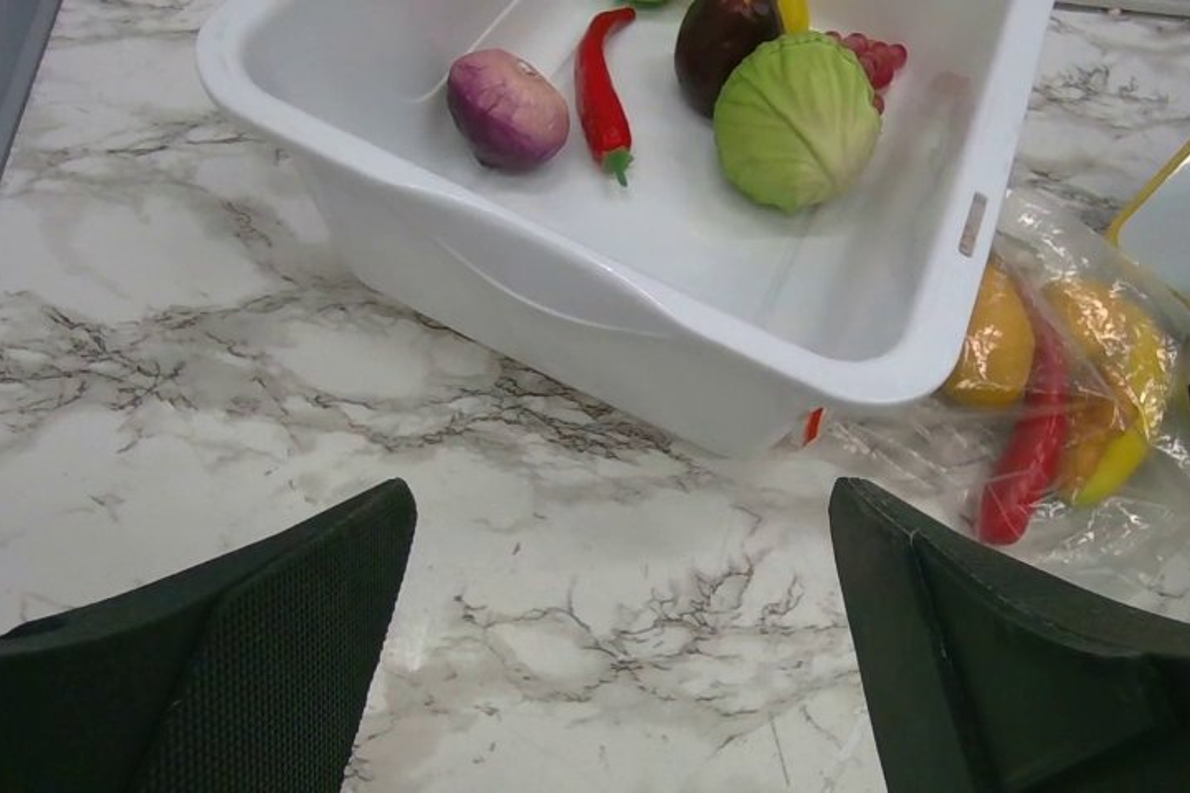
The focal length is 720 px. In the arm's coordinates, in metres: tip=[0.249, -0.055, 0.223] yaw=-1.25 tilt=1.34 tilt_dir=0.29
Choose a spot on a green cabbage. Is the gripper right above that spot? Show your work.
Green cabbage: at (797, 123)
Going straight down, the gripper lands at: (566, 646)
Gap right in the image ≈ 0.111 m
Gap up in the image ≈ 0.272 m
Image right, in the arm's axes = (cos(yaw), sin(yaw)) = (cos(-1.25), sin(-1.25)) = (0.315, -0.949)
Image up, in the arm's axes = (-sin(yaw), cos(yaw)) = (0.949, 0.315)
Move = gap right × image right + gap up × image up = 0.111 × (0.315, -0.949) + 0.272 × (0.949, 0.315) = (0.293, -0.020) m
Goal = tip + move = (0.249, -0.055) + (0.293, -0.020) = (0.542, -0.075) m
Length of the move = √(0.293² + (-0.020)²) = 0.294 m
Lined up (within 0.02 m)? 0.294 ≥ 0.02, so no
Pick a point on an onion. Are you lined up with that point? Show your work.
Onion: at (506, 103)
Going straight down, the gripper lands at: (566, 646)
Gap right in the image ≈ -0.051 m
Gap up in the image ≈ 0.278 m
Image right, in the arm's axes = (cos(yaw), sin(yaw)) = (cos(-1.25), sin(-1.25)) = (0.315, -0.949)
Image up, in the arm's axes = (-sin(yaw), cos(yaw)) = (0.949, 0.315)
Move = gap right × image right + gap up × image up = -0.051 × (0.315, -0.949) + 0.278 × (0.949, 0.315) = (0.248, 0.136) m
Goal = tip + move = (0.249, -0.055) + (0.248, 0.136) = (0.497, 0.081) m
Length of the move = √(0.248² + 0.136²) = 0.283 m
Lined up (within 0.02 m)? 0.283 ≥ 0.02, so no
